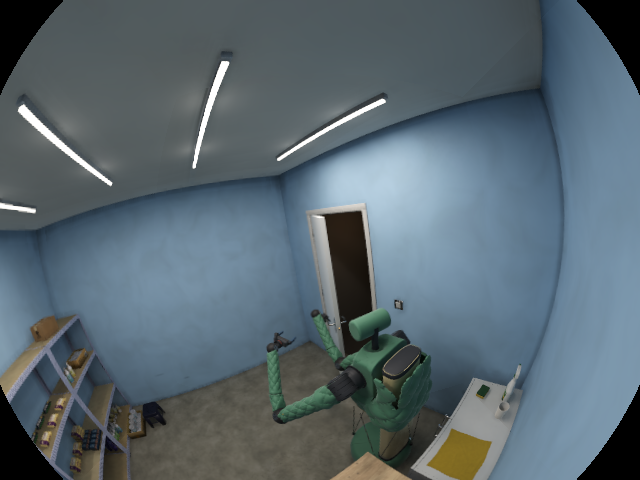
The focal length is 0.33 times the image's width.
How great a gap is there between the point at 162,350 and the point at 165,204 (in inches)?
70.48

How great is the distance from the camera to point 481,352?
1050 millimetres

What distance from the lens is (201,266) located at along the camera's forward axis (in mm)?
2226

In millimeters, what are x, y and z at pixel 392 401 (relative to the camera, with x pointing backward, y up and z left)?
(-741, -749, -336)

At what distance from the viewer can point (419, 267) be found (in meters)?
1.415

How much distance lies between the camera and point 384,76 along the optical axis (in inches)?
26.62

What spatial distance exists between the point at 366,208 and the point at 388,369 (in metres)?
1.236

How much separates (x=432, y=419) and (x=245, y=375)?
2420mm

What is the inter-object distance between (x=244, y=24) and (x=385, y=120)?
113.3 centimetres

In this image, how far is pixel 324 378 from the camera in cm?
228.6

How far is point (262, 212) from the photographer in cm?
267.7

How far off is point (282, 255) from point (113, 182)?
7.323ft

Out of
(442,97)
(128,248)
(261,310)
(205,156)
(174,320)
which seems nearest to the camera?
(442,97)

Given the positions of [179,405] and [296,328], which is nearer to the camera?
[179,405]

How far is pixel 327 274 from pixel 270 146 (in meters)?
1.124

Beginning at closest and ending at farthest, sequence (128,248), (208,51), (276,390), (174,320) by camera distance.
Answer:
(208,51), (276,390), (128,248), (174,320)

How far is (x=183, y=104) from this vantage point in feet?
1.974

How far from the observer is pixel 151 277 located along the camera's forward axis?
6.074 ft

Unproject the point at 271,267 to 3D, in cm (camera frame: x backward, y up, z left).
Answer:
(-277.9, -37.0, 65.2)

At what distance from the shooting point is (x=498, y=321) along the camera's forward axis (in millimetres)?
949

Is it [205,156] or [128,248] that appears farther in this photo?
[128,248]

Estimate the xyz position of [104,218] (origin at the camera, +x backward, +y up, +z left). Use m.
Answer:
(-1.471, 0.239, 2.400)
